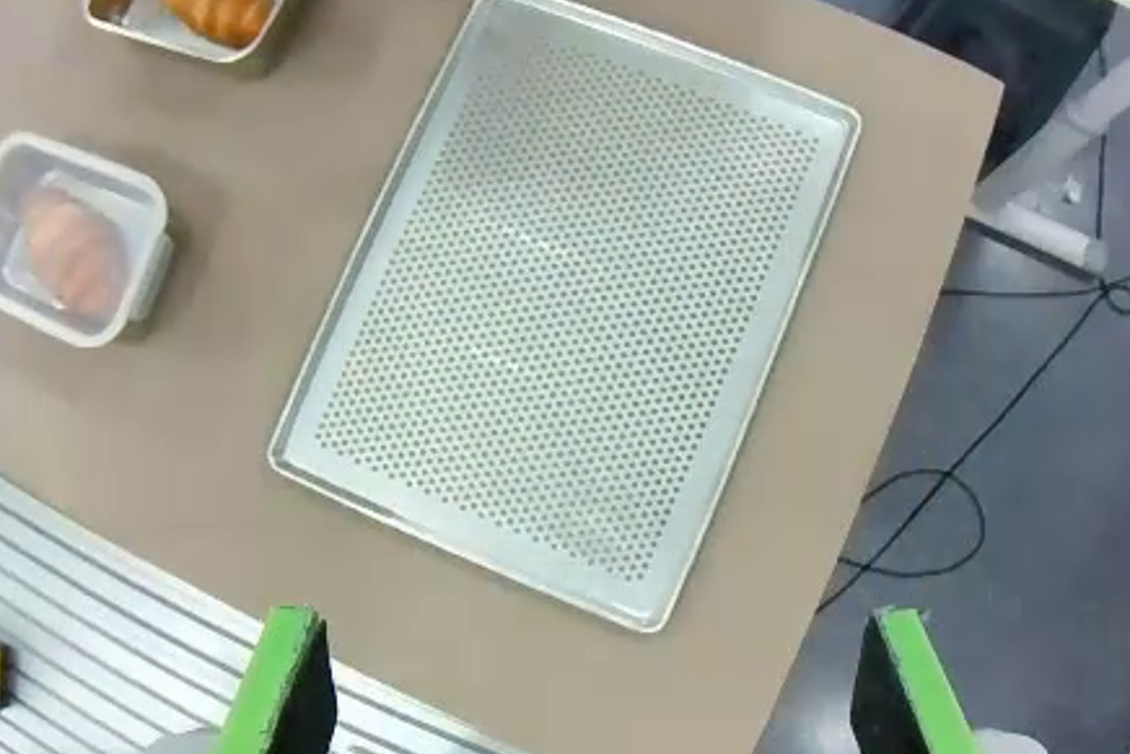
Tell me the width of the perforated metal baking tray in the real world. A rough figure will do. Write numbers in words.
thirty-one centimetres
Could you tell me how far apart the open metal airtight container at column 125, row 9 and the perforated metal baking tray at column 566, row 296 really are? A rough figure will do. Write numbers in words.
forty-seven centimetres
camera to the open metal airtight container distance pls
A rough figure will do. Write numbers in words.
seventy-one centimetres
